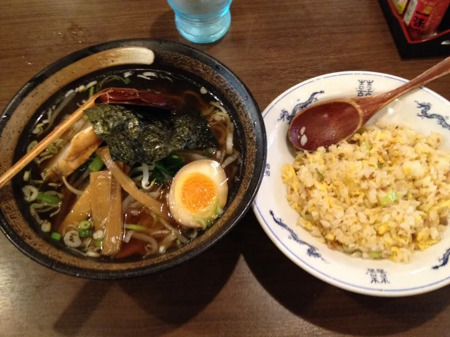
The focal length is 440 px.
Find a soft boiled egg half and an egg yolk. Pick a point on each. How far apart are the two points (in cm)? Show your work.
Soft boiled egg half: pixel (198, 194), depth: about 32.2 cm
Egg yolk: pixel (198, 192), depth: about 32.2 cm
Difference in the image plane: about 0.1 cm
Depth difference = 32.2 - 32.2 = 0.0 cm
Straight-line distance = sqrt(difference in the image plane^2 + depth difference^2) = sqrt(0.1^2 + 0.0^2) = 0.1 cm
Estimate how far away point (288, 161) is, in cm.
35.3
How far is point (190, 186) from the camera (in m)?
0.325
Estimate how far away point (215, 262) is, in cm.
32.7
